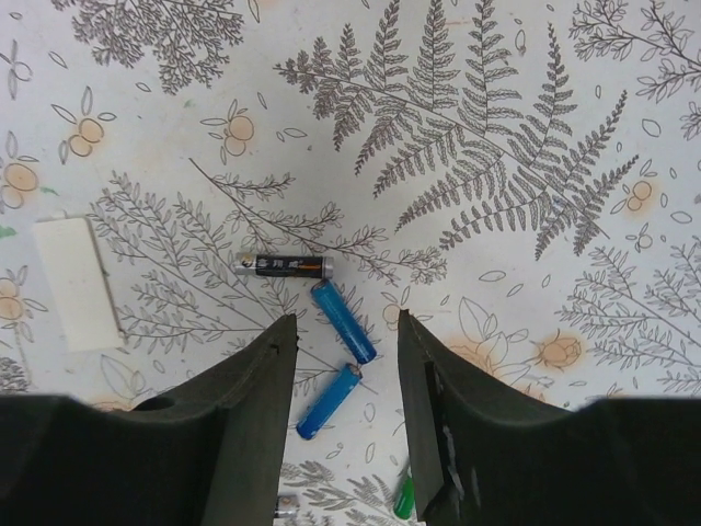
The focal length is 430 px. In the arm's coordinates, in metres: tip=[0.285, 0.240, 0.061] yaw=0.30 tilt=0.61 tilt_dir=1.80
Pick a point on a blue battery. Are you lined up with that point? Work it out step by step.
Blue battery: at (326, 296)
Spot straight below the gripper: (343, 281)
Offset right in the image ~ -0.008 m
Offset up in the image ~ -0.005 m
Image right, in the arm's axes = (cos(yaw), sin(yaw)) = (cos(0.30), sin(0.30)) = (0.955, 0.296)
Image up, in the arm's axes = (-sin(yaw), cos(yaw)) = (-0.296, 0.955)
Move = offset right * image right + offset up * image up = -0.008 * (0.955, 0.296) + (-0.005) * (-0.296, 0.955) = (-0.006, -0.007) m
New position = tip + move = (0.285, 0.240) + (-0.006, -0.007) = (0.279, 0.233) m
Length of the move = sqrt((-0.006)**2 + (-0.007)**2) = 0.009 m
Lined up (within 0.02 m)? 0.009 < 0.02, so yes
